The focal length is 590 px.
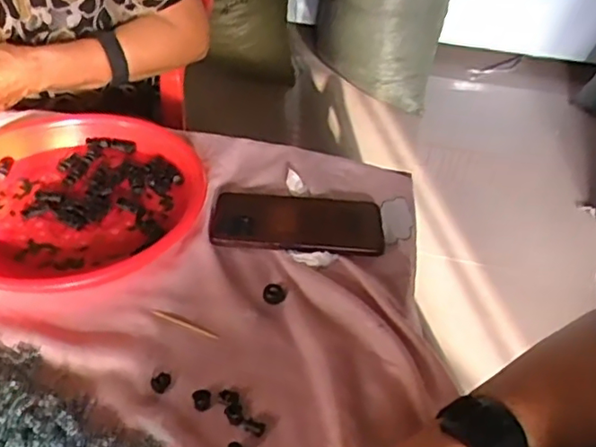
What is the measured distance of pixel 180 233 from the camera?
55.4 centimetres

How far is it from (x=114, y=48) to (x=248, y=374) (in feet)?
1.596

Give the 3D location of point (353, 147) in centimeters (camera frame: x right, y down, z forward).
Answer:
(17.3, -23.8, 185.8)

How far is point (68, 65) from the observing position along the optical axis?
72.2cm

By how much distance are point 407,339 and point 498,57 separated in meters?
1.769

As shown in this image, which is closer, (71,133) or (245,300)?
(245,300)

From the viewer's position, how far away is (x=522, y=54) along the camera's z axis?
205.2cm

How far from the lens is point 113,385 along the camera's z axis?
1.439ft

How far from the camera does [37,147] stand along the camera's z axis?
2.174 ft

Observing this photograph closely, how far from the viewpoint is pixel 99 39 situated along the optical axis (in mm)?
737

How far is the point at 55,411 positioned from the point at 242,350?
0.468 ft

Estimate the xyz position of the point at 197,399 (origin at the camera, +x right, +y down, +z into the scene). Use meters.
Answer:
(-0.074, 0.129, 0.434)

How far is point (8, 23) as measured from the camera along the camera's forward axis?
0.755 metres

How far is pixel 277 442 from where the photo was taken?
1.371 feet

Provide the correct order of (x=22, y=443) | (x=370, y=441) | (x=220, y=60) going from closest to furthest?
1. (x=22, y=443)
2. (x=370, y=441)
3. (x=220, y=60)

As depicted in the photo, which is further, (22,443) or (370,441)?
(370,441)

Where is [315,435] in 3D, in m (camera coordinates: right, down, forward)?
(0.012, 0.151, 0.423)

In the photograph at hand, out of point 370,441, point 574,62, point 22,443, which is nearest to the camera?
point 22,443

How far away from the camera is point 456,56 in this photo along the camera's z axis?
6.444 ft

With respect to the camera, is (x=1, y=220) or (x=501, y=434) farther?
(x=1, y=220)

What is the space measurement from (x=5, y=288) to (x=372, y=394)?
308 millimetres

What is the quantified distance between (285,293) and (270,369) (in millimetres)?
76

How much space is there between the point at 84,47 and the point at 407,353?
0.532 metres
